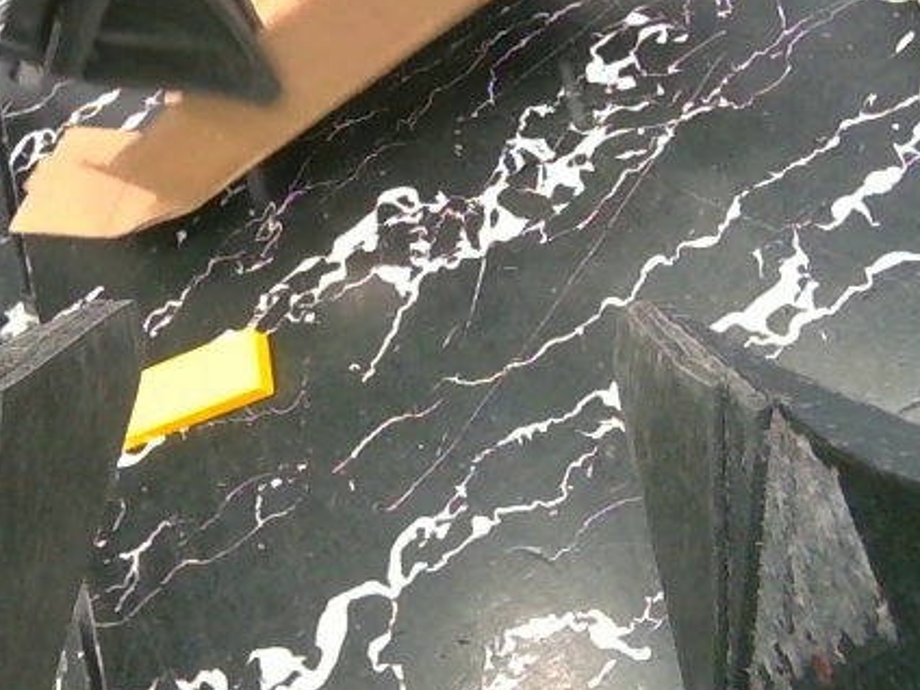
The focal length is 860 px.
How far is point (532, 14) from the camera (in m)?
0.409
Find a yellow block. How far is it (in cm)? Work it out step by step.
Location: (222, 376)
Opposite edges: (181, 353), (207, 420)
Size in the image = √((207 - 181)² + (420 - 353)²) = 72 px
Actual size ≈ 3.3 cm
Distance from the camera = focal length × actual size / size in the image = 860 × 3.3 / 72 = 39.4 cm
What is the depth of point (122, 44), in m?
0.298
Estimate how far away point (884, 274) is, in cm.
29.5
